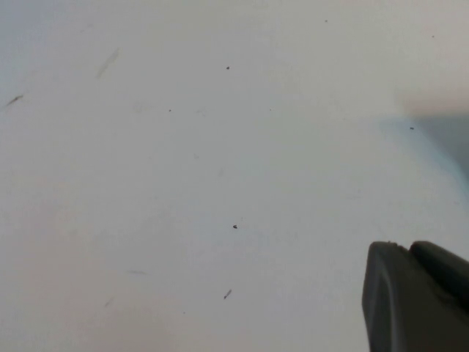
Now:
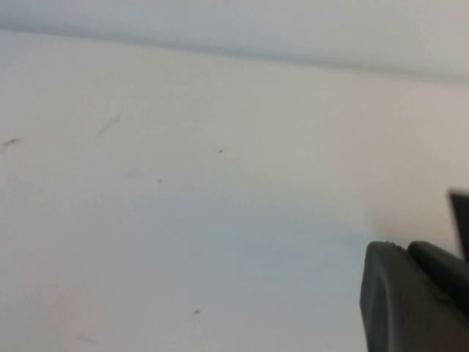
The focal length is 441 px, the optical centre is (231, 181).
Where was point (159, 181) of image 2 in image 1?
[166, 117]
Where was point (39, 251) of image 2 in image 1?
[60, 207]
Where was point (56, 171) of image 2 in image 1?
[62, 126]
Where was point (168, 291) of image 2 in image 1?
[192, 225]
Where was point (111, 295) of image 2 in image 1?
[137, 237]
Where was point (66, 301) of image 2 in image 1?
[94, 249]
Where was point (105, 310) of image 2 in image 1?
[134, 253]
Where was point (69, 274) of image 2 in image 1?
[93, 224]
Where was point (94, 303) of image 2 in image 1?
[122, 247]
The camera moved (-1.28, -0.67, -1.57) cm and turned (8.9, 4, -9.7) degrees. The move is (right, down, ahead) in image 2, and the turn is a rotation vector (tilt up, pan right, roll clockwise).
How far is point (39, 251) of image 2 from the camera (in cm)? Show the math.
Match in image 1: (60, 207)
Lens distortion: small
Corrected for the turn = (60, 207) rotated by (-8.9, -4, 9.7) degrees = (12, 245)
Disparity in x = 12 - 39 = -27 px
Pixels from centre = 12 - 231 = -219 px
Depth = (focal length * move right - pixels from centre * move ahead) / disparity = (441 * (-1.28) - (-219) * (-1.57)) / (-27) = (-564.48 - 343.83) / (-27) = -908.31 / (-27) = 33.6 cm
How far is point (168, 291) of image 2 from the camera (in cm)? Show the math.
Match in image 1: (192, 225)
Lens distortion: small
Corrected for the turn = (192, 225) rotated by (-8.9, -4, 9.7) degrees = (146, 286)
Disparity in x = 146 - 168 = -22 px
Pixels from centre = 146 - 231 = -85 px
Depth = (focal length * move right - pixels from centre * move ahead) / disparity = (441 * (-1.28) - (-85) * (-1.57)) / (-22) = (-564.48 - 133.45) / (-22) = -697.93 / (-22) = 31.7 cm
